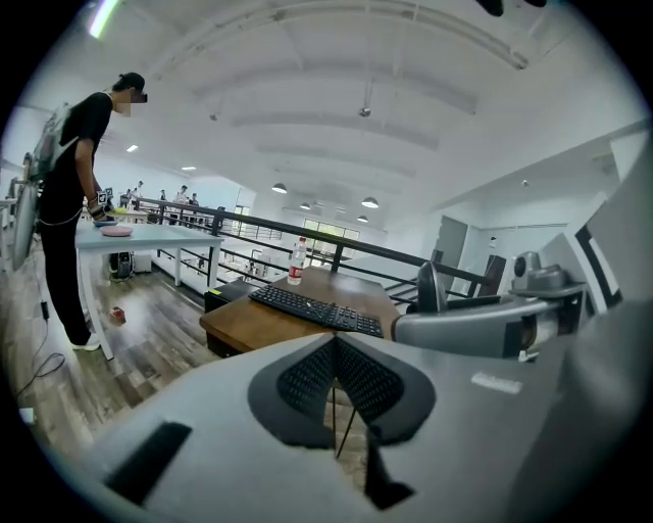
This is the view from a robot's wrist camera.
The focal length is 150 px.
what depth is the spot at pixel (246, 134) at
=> 342cm
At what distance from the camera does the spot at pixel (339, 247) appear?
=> 131cm
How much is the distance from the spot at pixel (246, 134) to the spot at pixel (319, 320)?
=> 541cm
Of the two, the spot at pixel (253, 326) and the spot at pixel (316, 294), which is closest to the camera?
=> the spot at pixel (253, 326)
